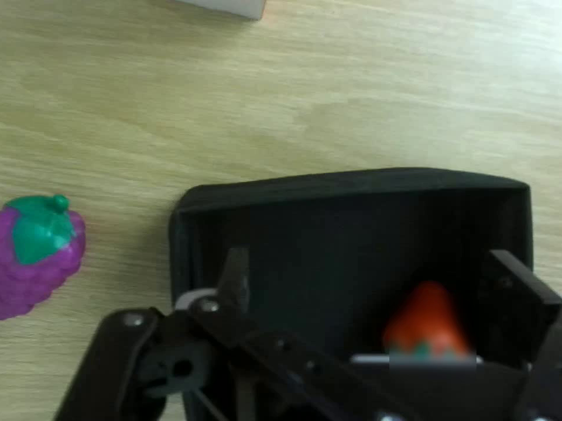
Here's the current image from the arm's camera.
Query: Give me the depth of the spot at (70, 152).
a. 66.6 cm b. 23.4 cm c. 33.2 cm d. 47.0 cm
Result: b.
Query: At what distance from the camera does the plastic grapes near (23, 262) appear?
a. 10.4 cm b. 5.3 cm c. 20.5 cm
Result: c.
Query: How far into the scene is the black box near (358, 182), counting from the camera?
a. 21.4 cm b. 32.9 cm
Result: a.
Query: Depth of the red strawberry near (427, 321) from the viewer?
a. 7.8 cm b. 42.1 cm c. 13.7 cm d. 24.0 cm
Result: d.
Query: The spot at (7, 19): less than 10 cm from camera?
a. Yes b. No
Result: b.
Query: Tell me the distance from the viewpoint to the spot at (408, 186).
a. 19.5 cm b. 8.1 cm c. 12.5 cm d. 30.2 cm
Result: a.
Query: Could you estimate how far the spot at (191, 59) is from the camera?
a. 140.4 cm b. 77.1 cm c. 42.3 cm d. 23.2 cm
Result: d.
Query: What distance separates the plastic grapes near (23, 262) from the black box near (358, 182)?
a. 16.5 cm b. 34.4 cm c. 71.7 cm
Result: a.
